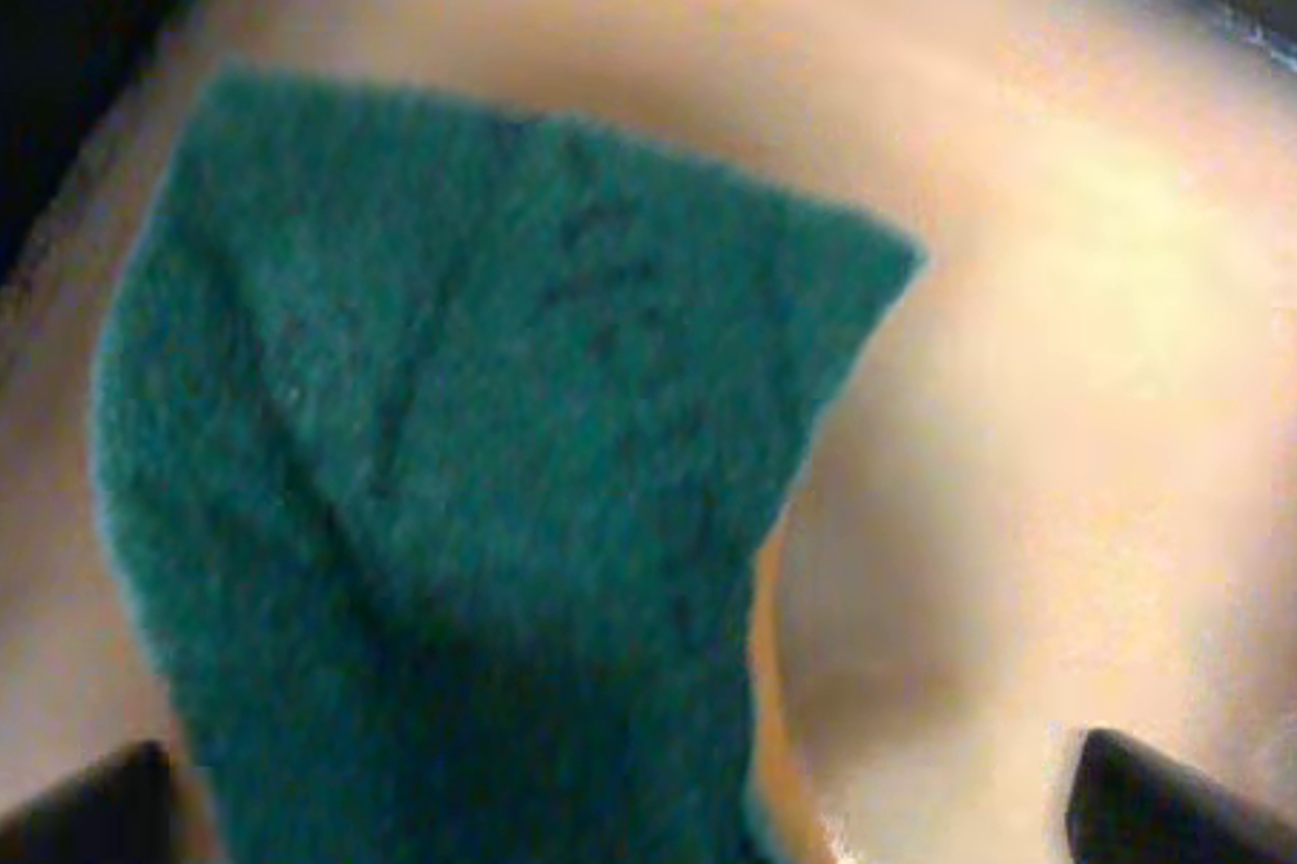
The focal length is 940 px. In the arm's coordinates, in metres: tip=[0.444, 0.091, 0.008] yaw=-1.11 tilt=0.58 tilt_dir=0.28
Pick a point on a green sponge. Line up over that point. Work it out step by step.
Green sponge: pixel (486, 331)
Where the gripper would land: (609, 768)
Gap right in the picture ≈ -0.015 m
Gap up in the picture ≈ 0.050 m
Picture right, in the arm's axes = (cos(yaw), sin(yaw)) = (cos(-1.11), sin(-1.11)) = (0.445, -0.896)
Picture up, in the arm's axes = (-sin(yaw), cos(yaw)) = (0.896, 0.445)
Move = gap right × picture right + gap up × picture up = -0.015 × (0.445, -0.896) + 0.050 × (0.896, 0.445) = (0.038, 0.036) m
Goal = tip + move = (0.444, 0.091) + (0.038, 0.036) = (0.482, 0.127) m
Distance to move = √(0.038² + 0.036²) = 0.052 m
Lined up before the move (within 0.02 m)? 0.052 ≥ 0.02, so no
